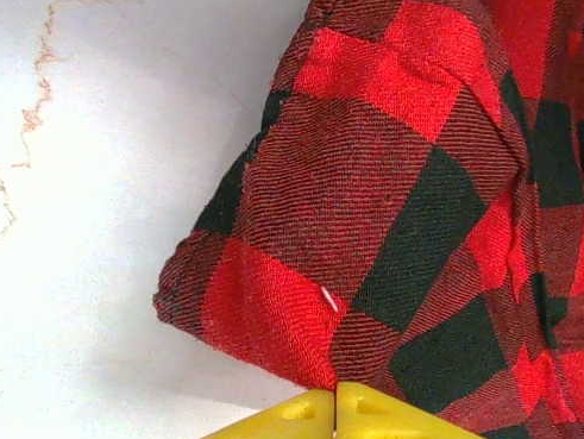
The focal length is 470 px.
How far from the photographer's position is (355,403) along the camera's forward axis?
0.262 ft

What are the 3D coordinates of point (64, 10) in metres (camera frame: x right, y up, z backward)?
(-0.079, 0.073, -0.171)

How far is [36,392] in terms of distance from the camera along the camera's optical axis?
16.4cm

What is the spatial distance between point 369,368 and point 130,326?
0.332ft

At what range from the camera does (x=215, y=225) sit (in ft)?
0.38

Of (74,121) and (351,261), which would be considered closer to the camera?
(351,261)

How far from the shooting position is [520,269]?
16.0 cm

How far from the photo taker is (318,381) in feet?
0.33

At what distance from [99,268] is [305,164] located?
3.92 inches

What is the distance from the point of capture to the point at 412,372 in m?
0.14

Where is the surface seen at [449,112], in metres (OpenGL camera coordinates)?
(0.038, 0.026, -0.110)

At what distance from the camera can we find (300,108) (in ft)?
0.37

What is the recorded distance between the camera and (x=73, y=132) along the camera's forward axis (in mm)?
170

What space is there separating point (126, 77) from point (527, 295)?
16.7 cm

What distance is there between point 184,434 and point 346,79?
0.14 meters

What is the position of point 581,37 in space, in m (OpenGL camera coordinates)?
(0.131, 0.083, -0.204)

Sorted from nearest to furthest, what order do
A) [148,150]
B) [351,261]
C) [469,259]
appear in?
1. [351,261]
2. [469,259]
3. [148,150]

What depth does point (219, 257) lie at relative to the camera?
0.369 feet

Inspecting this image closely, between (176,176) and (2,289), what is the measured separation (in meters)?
0.07

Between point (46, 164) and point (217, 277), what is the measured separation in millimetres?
93

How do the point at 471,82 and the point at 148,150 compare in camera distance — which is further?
the point at 148,150

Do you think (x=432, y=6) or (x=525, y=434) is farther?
(x=525, y=434)

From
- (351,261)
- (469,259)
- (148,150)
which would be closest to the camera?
(351,261)
